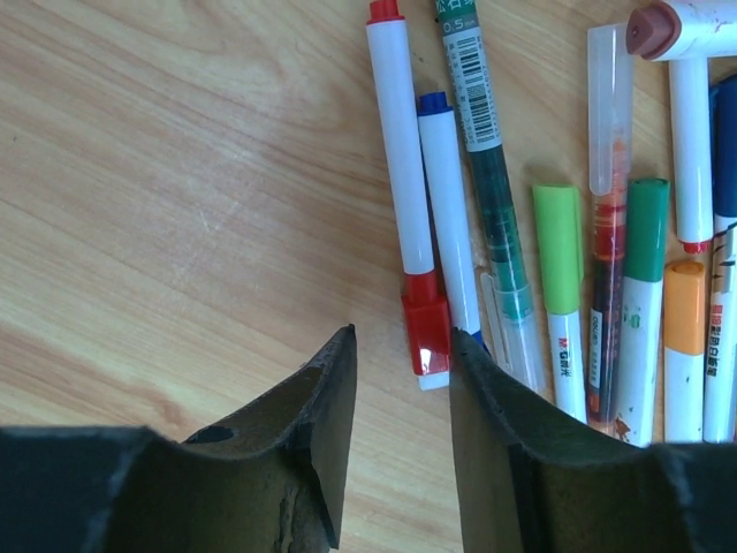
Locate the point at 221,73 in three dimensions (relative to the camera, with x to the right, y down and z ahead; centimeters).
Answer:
(-3.8, -5.3, 13.2)

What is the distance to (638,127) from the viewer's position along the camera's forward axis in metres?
0.140

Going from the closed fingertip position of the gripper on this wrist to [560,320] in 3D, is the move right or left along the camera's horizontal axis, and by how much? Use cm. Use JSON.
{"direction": "right", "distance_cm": 5.0}

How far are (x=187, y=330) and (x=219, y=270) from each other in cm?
2.3

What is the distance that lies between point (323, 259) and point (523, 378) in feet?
0.252

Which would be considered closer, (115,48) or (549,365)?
(115,48)

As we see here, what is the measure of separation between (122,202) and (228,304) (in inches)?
1.61

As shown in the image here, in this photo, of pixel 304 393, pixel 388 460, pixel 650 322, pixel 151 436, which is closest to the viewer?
pixel 151 436

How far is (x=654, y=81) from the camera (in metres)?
0.135

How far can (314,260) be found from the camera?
0.501ft

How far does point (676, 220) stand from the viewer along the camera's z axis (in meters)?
0.148

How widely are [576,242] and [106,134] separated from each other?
0.134 meters

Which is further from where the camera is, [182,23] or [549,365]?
[549,365]

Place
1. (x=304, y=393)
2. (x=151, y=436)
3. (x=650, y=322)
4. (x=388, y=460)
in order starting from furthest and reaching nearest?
1. (x=388, y=460)
2. (x=650, y=322)
3. (x=304, y=393)
4. (x=151, y=436)

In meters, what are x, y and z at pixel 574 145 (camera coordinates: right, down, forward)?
(0.060, -0.038, 0.142)

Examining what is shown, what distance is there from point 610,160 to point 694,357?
79mm

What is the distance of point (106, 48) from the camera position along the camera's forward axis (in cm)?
12.9

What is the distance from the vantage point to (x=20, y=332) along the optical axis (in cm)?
15.8

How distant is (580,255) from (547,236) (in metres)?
0.015

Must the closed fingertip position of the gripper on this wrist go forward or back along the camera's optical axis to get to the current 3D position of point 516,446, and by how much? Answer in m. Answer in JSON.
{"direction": "back", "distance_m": 0.082}

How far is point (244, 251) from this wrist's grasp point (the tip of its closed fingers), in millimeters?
54

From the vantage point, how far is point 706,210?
0.464 ft

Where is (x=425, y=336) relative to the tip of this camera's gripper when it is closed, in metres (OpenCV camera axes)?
(0.007, 0.000, 0.004)

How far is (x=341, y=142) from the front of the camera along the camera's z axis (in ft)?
0.458

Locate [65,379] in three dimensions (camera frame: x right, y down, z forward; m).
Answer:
(-0.096, 0.033, 0.164)

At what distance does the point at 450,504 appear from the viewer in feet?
0.635
